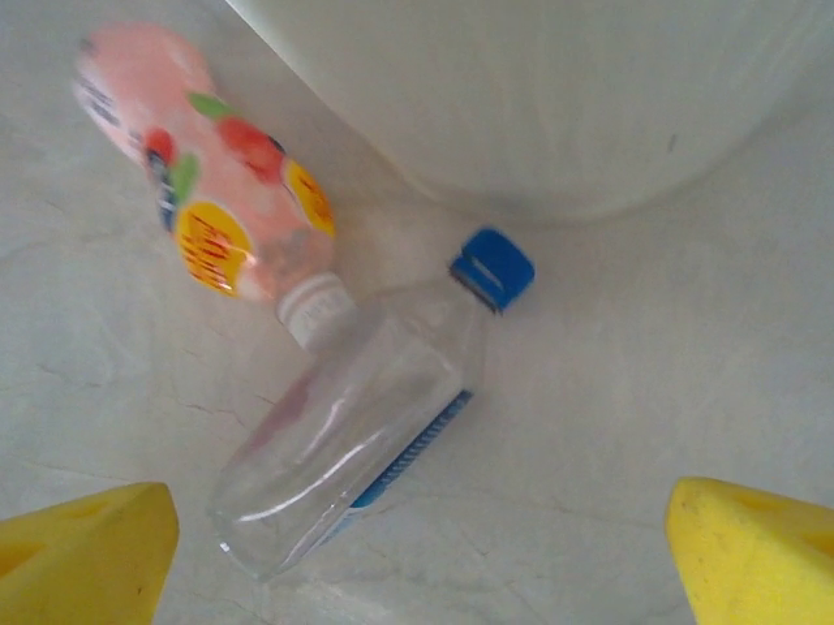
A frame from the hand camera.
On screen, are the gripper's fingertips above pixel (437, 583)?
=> yes
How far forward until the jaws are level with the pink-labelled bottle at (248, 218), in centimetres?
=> 13.1
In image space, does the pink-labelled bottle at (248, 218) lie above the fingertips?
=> yes
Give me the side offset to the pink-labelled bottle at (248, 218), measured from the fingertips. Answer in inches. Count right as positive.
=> -2.6
